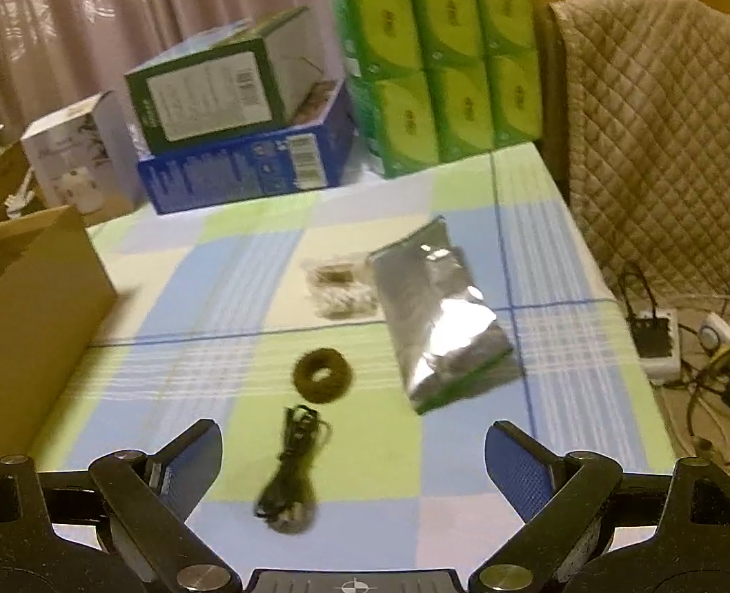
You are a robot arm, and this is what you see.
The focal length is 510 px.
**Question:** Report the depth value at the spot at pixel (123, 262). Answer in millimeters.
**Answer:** I'd estimate 628 mm.

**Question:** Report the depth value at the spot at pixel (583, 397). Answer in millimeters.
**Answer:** I'd estimate 336 mm.

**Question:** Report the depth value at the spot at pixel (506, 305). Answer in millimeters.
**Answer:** I'd estimate 429 mm.

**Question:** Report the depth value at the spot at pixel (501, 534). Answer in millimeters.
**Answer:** I'd estimate 270 mm.

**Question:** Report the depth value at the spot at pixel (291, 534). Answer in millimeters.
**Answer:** I'd estimate 295 mm.

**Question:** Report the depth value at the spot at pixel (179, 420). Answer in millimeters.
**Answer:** I'd estimate 393 mm.

